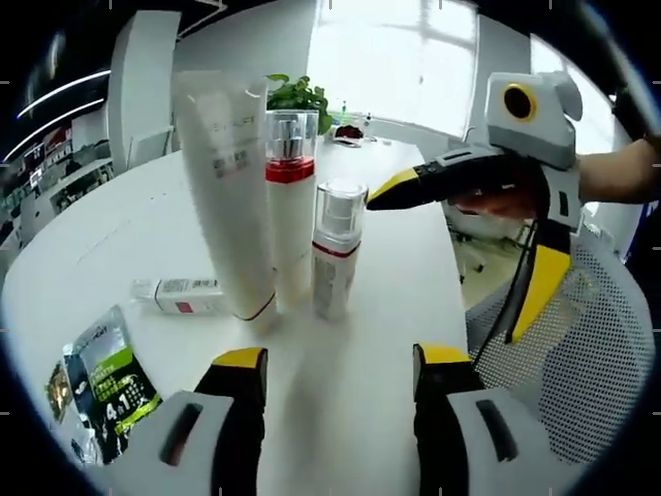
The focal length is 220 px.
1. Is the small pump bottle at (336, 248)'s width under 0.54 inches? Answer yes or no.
No.
